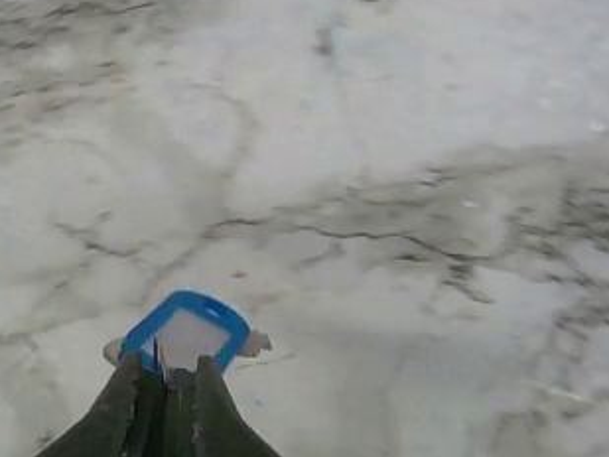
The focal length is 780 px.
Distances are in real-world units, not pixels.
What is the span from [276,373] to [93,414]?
0.124 metres

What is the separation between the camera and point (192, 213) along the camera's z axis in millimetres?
226

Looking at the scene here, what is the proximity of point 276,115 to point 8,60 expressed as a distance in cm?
8.5

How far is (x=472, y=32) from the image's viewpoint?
212 mm

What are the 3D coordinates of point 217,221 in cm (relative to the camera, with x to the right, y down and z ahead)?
(-2.6, -0.2, 22.5)

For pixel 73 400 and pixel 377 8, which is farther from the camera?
pixel 73 400

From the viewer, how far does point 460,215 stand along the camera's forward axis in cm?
21.6

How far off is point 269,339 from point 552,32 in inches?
4.40

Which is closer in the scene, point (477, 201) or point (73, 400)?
point (477, 201)

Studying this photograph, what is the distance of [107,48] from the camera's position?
225mm

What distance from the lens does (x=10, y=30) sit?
0.750 ft

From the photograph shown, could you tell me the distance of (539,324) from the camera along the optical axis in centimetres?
21.6

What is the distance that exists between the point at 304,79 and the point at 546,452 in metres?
0.123

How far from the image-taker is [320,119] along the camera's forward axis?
21.9 cm

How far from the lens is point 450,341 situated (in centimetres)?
21.9

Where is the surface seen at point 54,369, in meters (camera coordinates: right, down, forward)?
(-0.079, 0.045, 0.236)
